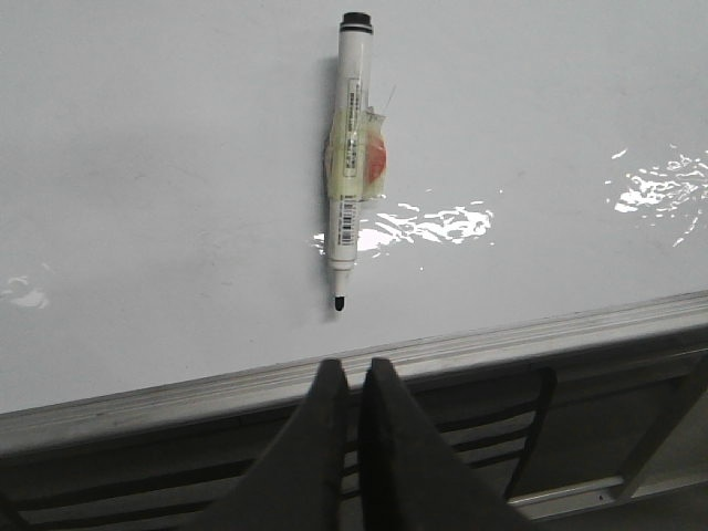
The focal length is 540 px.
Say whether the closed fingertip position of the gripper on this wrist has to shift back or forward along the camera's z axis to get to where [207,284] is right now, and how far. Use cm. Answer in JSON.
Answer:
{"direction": "forward", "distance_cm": 15.5}

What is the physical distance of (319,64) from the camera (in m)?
0.268

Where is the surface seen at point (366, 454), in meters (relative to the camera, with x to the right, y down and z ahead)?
(0.002, 0.036, 0.094)

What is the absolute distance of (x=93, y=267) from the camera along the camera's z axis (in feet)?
0.864

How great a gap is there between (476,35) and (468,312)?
142mm

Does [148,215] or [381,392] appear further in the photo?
[148,215]

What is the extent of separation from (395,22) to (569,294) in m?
0.170

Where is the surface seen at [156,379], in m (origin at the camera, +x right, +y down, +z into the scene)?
(-0.098, 0.068, 0.273)

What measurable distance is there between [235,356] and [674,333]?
239mm

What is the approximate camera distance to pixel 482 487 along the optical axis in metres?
0.071

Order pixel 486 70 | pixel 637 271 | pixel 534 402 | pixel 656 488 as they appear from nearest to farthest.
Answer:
1. pixel 486 70
2. pixel 637 271
3. pixel 534 402
4. pixel 656 488

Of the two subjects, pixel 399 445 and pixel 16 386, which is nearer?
pixel 399 445

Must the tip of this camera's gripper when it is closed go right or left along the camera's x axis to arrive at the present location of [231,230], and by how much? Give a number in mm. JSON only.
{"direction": "left", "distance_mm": 61}

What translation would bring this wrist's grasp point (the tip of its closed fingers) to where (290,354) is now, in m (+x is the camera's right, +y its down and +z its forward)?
(-0.033, 0.024, 0.164)

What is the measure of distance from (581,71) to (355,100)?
0.420ft

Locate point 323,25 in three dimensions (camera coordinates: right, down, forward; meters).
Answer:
(-0.015, -0.106, 0.266)

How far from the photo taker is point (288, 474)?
7.2 centimetres

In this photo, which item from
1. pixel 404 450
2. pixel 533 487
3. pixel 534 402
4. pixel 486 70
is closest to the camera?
pixel 404 450

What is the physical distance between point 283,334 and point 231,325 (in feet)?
0.087

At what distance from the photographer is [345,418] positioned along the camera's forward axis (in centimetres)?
9.0

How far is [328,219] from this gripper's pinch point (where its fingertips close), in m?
0.166

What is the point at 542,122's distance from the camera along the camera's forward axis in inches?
11.30

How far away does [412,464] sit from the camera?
0.248 ft

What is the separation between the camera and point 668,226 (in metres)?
0.303

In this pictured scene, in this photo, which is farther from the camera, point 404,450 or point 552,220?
point 552,220

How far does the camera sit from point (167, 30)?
256mm

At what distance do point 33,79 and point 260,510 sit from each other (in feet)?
0.832
